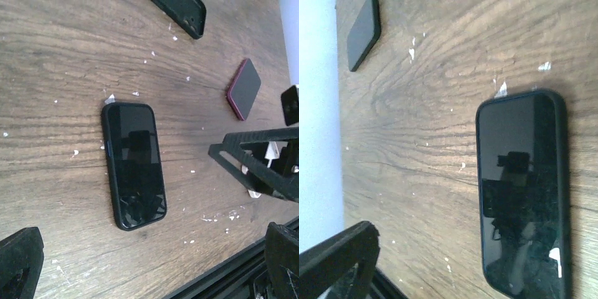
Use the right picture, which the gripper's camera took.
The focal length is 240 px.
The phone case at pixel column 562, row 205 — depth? 5.9 in
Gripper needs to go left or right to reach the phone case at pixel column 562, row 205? right
